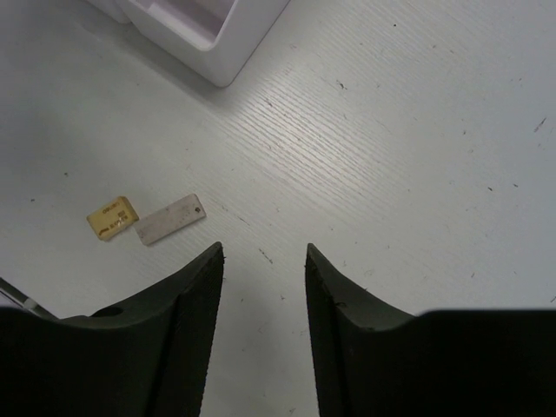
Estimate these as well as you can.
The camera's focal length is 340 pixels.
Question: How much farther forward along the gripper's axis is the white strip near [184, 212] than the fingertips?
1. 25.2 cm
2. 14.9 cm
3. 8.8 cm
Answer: 3

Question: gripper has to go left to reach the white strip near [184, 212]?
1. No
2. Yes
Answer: 2

